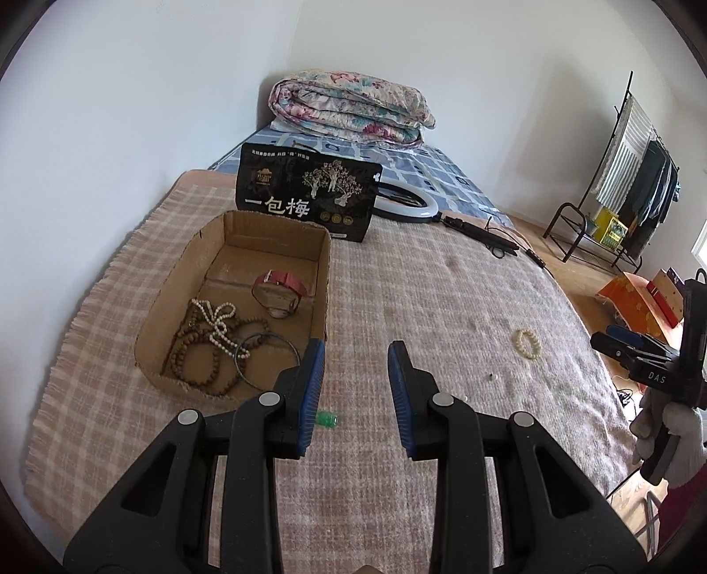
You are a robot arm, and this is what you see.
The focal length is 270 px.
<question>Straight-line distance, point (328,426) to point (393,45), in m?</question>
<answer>I'd say 1.763 m.</answer>
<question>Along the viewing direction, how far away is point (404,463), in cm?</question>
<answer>I'd say 22.2 cm.</answer>
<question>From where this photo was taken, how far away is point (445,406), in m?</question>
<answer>About 0.073 m from the camera.</answer>
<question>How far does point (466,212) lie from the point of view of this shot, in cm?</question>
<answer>Point (466,212) sits about 79.0 cm away.</answer>
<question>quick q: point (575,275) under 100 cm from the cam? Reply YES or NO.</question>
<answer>NO.</answer>
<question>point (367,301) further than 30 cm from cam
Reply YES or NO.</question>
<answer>YES.</answer>
